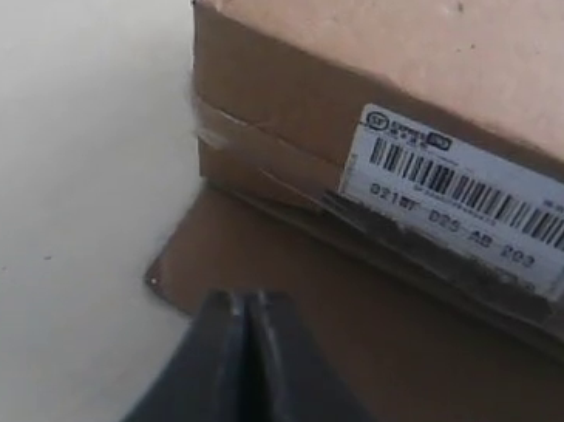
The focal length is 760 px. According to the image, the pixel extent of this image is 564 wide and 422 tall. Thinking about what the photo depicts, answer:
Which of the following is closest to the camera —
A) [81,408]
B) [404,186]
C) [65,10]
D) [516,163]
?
[516,163]

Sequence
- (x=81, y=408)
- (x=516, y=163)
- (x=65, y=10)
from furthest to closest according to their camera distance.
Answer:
(x=65, y=10), (x=81, y=408), (x=516, y=163)

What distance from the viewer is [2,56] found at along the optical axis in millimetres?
340

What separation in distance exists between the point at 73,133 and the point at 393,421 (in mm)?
173

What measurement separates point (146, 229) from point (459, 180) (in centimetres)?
13.2

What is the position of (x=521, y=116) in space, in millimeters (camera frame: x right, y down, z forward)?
(66, -26, 213)

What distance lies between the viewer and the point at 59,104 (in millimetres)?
330

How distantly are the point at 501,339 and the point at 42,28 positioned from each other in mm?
242

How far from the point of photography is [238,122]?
0.832 ft

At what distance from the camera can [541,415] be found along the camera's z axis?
27.9 cm

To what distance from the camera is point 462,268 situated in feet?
0.837

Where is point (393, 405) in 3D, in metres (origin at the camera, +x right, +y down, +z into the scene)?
(0.039, 0.067, 0.276)

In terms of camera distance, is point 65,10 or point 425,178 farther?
point 65,10

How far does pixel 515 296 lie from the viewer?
0.833ft

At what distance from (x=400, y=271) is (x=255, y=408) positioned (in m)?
0.204

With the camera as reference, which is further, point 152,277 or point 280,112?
point 152,277

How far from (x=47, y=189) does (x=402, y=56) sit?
163 mm

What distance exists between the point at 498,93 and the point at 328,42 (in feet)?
0.164

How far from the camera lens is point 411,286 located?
0.981ft

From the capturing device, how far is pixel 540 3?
0.768ft

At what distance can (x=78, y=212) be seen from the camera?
305 millimetres

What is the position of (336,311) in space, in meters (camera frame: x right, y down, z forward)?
(0.020, 0.037, 0.291)
